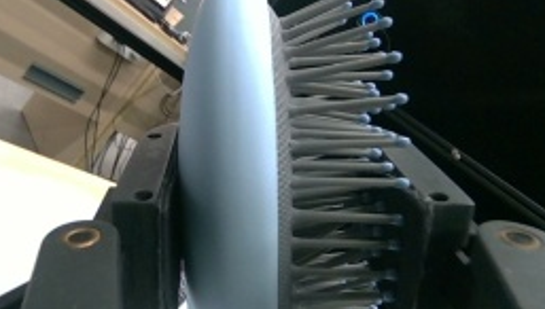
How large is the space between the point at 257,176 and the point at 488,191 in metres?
1.29

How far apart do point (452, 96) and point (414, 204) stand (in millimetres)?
1434

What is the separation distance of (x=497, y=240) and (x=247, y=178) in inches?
1.55

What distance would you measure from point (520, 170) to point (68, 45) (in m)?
1.36

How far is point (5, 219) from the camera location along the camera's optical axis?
35.2 cm

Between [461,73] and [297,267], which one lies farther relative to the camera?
[461,73]

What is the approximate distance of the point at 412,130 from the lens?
4.513 ft

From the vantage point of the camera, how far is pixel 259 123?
0.263ft

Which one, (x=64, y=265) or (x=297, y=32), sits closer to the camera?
(x=64, y=265)

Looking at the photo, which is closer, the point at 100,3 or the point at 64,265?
the point at 64,265

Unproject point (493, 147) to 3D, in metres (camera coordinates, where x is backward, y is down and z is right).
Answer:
(-1.304, -0.022, 0.586)

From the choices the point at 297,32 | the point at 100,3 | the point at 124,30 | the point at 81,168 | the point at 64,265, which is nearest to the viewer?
the point at 64,265

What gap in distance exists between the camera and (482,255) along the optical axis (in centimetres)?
7.3

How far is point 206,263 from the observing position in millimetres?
80

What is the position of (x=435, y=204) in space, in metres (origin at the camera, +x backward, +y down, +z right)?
(-0.081, 0.008, 0.027)

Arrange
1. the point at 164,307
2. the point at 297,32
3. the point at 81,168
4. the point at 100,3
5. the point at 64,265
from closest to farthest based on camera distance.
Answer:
the point at 64,265
the point at 164,307
the point at 297,32
the point at 100,3
the point at 81,168

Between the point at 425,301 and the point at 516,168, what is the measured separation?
51.74 inches

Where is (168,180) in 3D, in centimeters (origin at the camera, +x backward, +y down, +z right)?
(-8.9, 0.5, -2.1)

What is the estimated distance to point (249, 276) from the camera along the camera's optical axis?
78mm

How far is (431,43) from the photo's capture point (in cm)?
146.1

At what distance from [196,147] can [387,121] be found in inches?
55.37

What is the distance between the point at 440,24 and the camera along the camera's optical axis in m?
1.44

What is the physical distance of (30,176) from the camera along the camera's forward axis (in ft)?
1.42
